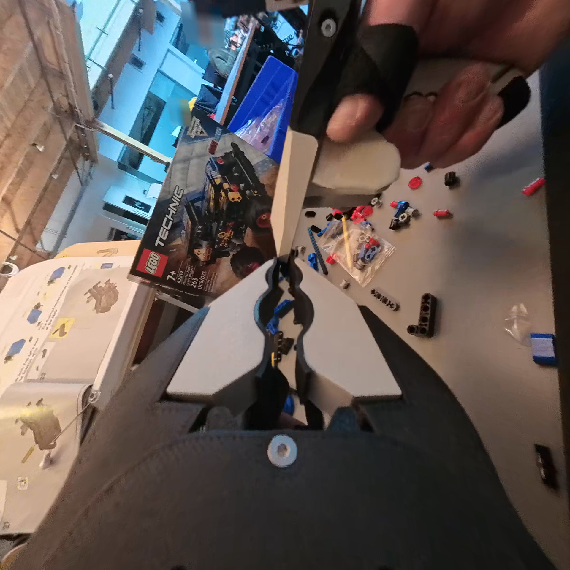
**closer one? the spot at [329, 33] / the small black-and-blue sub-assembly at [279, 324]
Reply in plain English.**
That's the spot at [329, 33].

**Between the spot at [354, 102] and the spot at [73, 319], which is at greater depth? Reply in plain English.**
It would be the spot at [73, 319].

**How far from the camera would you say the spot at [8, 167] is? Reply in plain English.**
The spot at [8, 167] sits about 158.8 in away.

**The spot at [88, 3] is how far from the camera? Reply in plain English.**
Looks like 164.5 in.

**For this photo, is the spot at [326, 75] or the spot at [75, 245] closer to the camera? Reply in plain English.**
I'd say the spot at [326, 75].

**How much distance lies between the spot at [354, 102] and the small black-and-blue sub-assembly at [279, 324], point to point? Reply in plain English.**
Close to 10.7 in.

